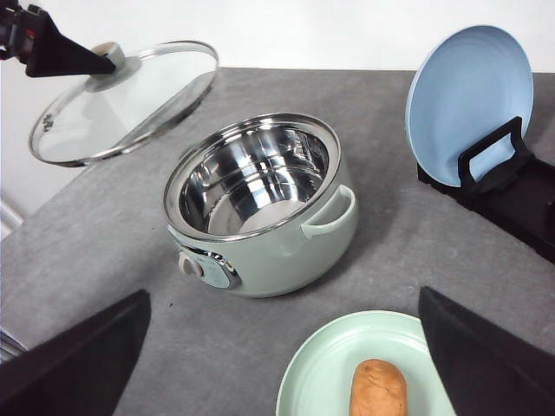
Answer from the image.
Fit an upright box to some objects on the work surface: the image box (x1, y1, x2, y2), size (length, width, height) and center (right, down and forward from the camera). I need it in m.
- light green electric pot: [164, 114, 357, 297], [0.228, 0.220, 0.138], [-0.014, 0.004, 0.533] m

